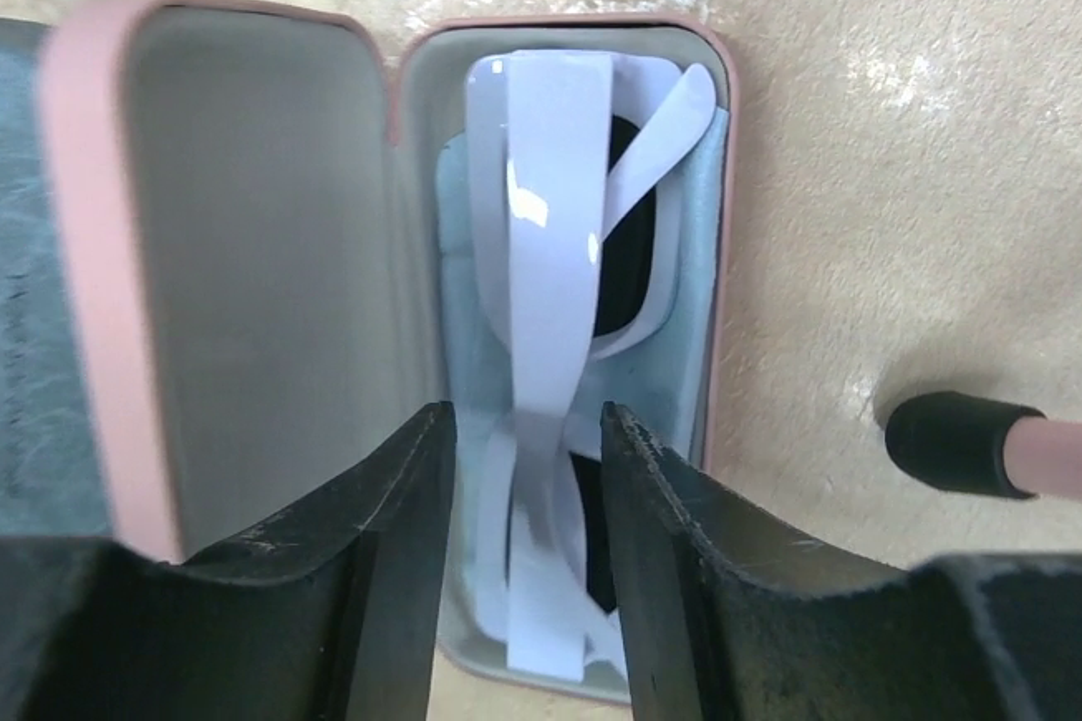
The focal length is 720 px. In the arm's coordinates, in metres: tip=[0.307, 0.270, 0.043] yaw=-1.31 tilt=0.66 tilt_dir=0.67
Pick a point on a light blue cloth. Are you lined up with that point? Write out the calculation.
Light blue cloth: at (650, 377)
Going straight down, the gripper lands at: (525, 455)
Offset right in the image ≈ 0.024 m
Offset up in the image ≈ 0.015 m
Image right, in the arm's axes = (cos(yaw), sin(yaw)) = (cos(-1.31), sin(-1.31)) = (0.258, -0.966)
Image up, in the arm's axes = (-sin(yaw), cos(yaw)) = (0.966, 0.258)
Move = offset right × image right + offset up × image up = 0.024 × (0.258, -0.966) + 0.015 × (0.966, 0.258) = (0.021, -0.019) m
Target = tip + move = (0.307, 0.270) + (0.021, -0.019) = (0.328, 0.251) m
Distance to move = √(0.021² + (-0.019)²) = 0.028 m
Lined up (within 0.02 m)? 0.028 ≥ 0.02, so no
